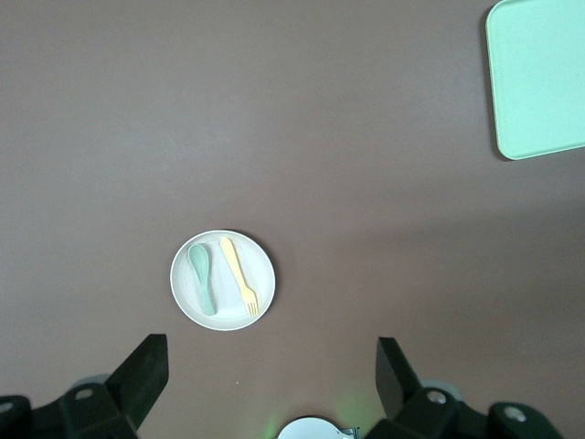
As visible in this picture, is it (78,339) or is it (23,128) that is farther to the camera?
(78,339)

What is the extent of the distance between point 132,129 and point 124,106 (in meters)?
0.042

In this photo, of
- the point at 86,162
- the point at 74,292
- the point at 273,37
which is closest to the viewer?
the point at 273,37

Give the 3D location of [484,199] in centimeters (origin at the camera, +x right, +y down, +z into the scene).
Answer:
(35.0, -4.4, 65.0)

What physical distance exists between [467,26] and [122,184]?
675mm

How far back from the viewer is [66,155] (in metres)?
0.653

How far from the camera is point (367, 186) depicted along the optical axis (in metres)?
0.651

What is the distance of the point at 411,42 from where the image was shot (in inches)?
23.88

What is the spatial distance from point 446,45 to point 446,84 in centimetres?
6.5

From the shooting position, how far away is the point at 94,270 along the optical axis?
0.692 meters

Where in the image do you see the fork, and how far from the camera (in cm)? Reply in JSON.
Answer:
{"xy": [238, 275], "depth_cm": 67.7}

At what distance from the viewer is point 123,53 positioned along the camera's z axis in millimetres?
619

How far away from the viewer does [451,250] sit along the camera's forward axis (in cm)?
66.8

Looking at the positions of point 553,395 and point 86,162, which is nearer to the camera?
point 86,162

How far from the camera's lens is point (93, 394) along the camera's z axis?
10.4 cm

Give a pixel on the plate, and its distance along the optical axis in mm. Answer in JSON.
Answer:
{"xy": [223, 316], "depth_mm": 698}

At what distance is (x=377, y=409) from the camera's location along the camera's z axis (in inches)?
28.80

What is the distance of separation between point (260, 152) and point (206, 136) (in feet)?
0.334

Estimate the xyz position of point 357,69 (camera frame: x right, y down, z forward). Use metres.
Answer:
(0.109, -0.268, 0.616)
